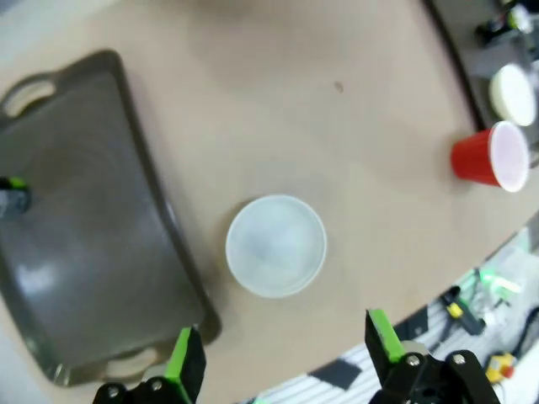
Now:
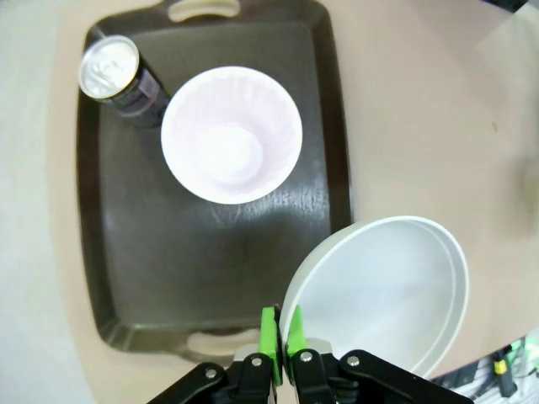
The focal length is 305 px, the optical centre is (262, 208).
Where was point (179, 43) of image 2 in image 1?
[19, 135]
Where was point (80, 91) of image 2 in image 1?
out of view
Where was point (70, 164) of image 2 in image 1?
out of view
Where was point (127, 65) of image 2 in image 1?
out of view
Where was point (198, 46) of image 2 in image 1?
[32, 132]
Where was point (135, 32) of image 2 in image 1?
out of view
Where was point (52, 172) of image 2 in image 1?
out of view
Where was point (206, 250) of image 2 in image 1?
[90, 296]
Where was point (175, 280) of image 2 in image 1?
[79, 325]
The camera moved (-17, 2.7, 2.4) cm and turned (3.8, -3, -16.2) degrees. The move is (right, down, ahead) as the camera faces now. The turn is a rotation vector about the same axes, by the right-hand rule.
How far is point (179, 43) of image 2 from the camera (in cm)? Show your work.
Match in image 1: (19, 135)
Lens distortion: too large to triangulate
Depth ≈ 29.7 cm
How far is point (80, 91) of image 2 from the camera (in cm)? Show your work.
Match in image 1: out of view, so can't triangulate
Depth ≈ 28.1 cm
